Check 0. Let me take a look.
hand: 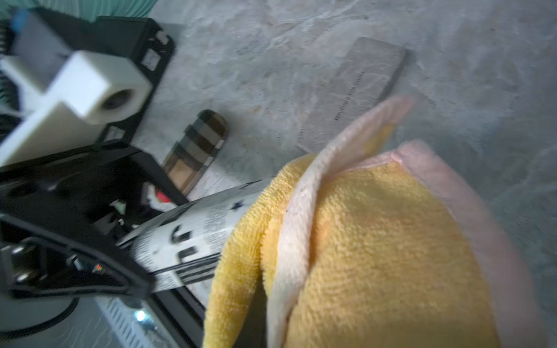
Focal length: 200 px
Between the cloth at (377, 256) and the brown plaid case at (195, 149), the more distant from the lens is the brown plaid case.
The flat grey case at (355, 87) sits 24.9 centimetres from the camera.
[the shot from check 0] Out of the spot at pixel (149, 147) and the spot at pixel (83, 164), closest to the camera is the spot at pixel (83, 164).
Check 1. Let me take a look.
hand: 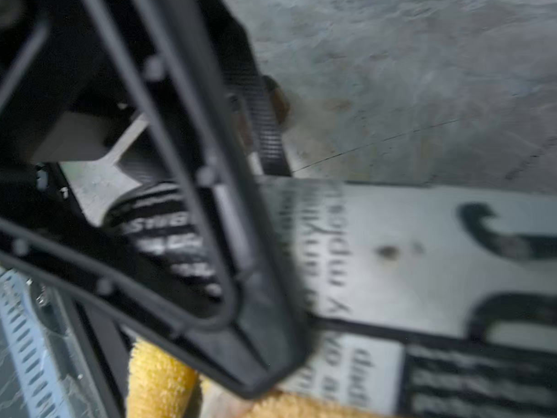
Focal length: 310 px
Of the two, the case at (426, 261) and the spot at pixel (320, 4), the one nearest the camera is the case at (426, 261).
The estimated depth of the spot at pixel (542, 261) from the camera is 5.3 centimetres.
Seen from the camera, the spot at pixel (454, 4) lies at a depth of 34.8 centimetres.
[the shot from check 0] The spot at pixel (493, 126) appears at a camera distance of 22.2 centimetres.
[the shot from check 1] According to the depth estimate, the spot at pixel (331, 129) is 31.7 centimetres from the camera.
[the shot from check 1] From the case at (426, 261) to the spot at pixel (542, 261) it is 1.6 centimetres.
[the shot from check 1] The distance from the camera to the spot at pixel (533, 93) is 30.7 centimetres.
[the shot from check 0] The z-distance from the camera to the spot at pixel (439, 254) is 6.6 centimetres.
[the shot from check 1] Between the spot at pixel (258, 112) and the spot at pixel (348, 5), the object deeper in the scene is the spot at pixel (348, 5).
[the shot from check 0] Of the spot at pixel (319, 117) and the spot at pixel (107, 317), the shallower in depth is the spot at pixel (319, 117).
